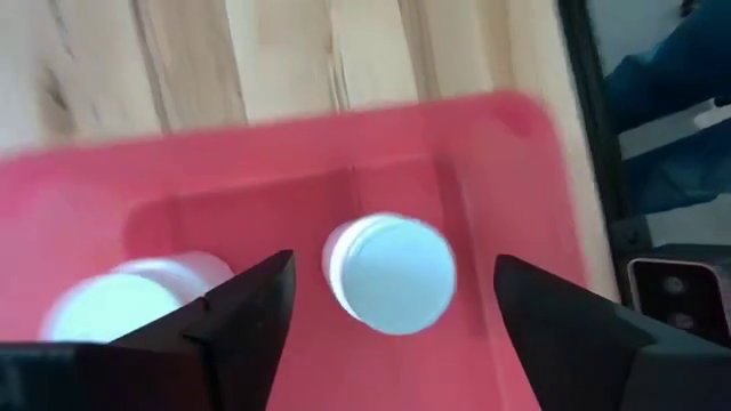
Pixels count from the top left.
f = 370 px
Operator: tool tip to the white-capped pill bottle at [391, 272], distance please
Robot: 0.2 inches.
